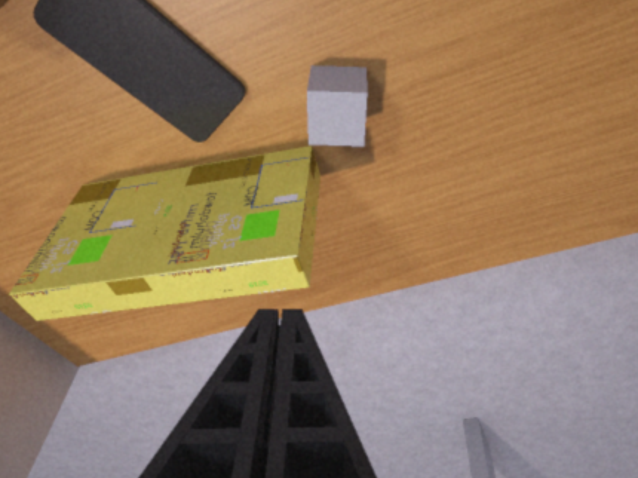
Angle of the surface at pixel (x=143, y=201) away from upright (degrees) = 0
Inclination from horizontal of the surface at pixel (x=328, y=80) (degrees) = 90
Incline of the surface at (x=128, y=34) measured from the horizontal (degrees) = 0
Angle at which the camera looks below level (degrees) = 48
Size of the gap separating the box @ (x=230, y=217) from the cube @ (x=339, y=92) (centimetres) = 2.7
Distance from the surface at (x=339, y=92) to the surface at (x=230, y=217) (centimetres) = 12.4
